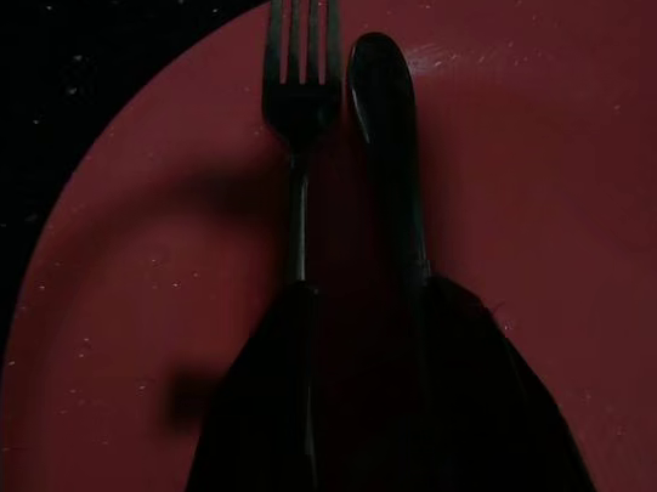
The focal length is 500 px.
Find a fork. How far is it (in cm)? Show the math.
Location: (299, 109)
Endpoints: (266, 122), (334, 122)
Span in pixels = 334 - 266 = 68 px
Actual span ≈ 1.9 cm
Distance = focal length * actual span / span in pixels = 500 * 1.9 / 68 = 14.0 cm
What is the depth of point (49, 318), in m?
0.115
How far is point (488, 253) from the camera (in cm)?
12.3
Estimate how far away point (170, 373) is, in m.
0.114
